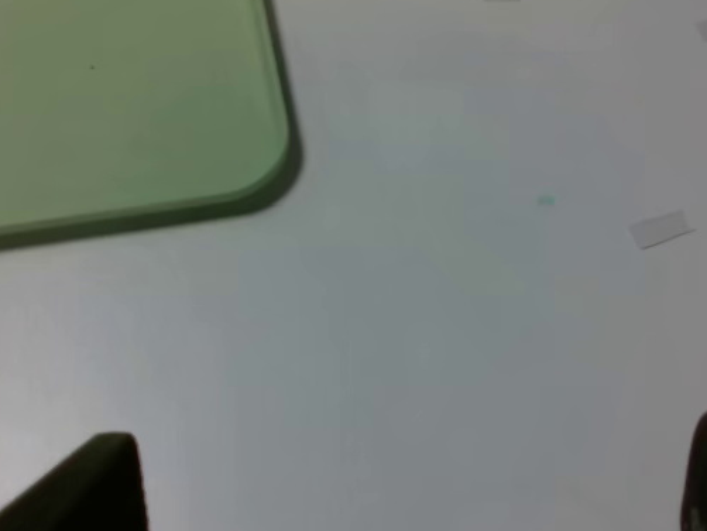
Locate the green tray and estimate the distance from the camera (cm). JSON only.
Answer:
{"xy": [91, 75], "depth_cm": 34.5}

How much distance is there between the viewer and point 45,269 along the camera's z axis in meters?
0.317

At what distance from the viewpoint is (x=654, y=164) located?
355 mm

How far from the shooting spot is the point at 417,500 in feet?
0.942

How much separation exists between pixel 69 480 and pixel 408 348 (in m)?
0.213

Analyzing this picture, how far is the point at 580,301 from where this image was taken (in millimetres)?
325

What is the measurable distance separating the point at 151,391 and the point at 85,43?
0.484ft

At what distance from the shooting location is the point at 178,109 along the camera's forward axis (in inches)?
13.45

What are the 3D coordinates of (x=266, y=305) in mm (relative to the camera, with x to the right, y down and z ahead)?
(-32, 15, 316)

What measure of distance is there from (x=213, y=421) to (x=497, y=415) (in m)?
0.099

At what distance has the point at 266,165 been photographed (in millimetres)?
335

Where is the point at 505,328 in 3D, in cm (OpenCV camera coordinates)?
(5.7, 2.3, 31.8)

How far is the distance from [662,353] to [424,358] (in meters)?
0.090

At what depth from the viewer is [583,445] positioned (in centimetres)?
30.0

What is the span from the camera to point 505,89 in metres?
0.366
